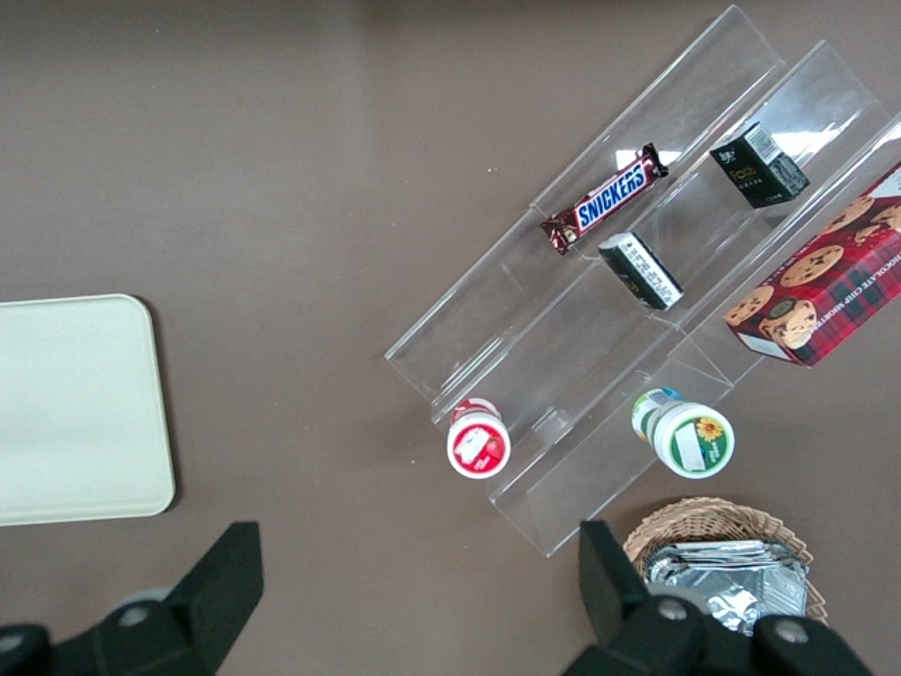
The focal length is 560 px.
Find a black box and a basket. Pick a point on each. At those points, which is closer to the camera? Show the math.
Black box: at (767, 176), depth: about 46.0 cm
Basket: at (693, 520), depth: about 62.4 cm
Comparison: 46.0 < 62.4
Answer: black box
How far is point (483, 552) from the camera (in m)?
0.649
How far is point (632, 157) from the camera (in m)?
0.590
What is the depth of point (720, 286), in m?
0.481
